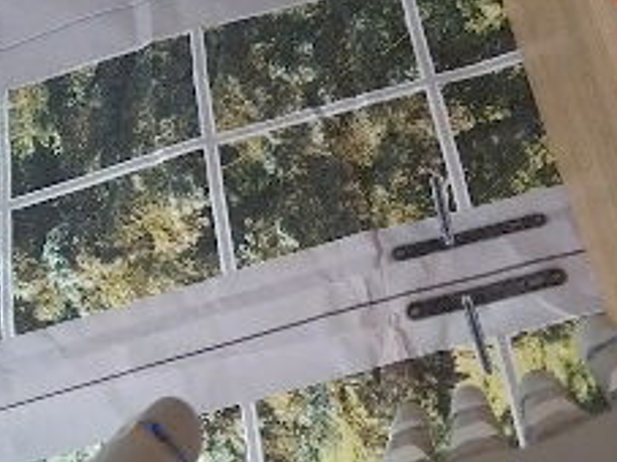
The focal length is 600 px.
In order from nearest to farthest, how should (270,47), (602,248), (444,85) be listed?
(602,248) → (444,85) → (270,47)

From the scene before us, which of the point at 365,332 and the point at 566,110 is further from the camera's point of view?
the point at 365,332

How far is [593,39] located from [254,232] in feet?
0.948

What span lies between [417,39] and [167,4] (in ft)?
0.816

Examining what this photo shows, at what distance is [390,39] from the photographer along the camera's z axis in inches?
21.93

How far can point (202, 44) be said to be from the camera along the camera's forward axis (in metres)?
0.601

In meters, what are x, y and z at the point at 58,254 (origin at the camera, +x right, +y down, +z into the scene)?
(-0.212, 0.022, 0.557)

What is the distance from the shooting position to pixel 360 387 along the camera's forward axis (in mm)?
446

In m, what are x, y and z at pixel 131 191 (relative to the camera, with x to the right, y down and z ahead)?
(-0.150, -0.029, 0.560)

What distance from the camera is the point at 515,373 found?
42.6 cm

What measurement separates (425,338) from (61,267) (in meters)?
0.320

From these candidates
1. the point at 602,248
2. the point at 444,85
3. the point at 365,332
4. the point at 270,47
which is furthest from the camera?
the point at 270,47

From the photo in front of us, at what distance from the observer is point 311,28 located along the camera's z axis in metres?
0.581

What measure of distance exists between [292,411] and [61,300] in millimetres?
225

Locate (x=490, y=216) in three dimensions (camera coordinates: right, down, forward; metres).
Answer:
(0.148, -0.010, 0.474)

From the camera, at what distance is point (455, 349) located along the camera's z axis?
0.441 meters

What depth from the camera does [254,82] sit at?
0.572 meters

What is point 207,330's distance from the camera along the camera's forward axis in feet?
1.616

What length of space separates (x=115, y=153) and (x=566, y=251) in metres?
0.400

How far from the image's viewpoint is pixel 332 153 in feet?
1.721

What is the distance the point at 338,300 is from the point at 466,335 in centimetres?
10.2

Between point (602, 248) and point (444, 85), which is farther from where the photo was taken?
point (444, 85)
